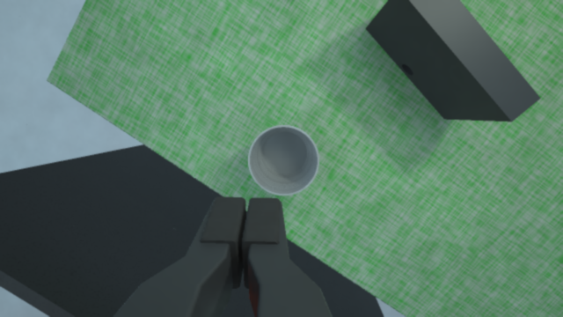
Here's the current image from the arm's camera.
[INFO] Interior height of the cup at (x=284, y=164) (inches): 2.8 inches
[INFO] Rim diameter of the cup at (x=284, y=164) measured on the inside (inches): 3.4 inches
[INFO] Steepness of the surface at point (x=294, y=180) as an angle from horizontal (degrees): 80°
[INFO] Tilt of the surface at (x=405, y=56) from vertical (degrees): 0°
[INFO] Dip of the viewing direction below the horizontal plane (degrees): 81°
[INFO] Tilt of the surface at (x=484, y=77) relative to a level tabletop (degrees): 0°
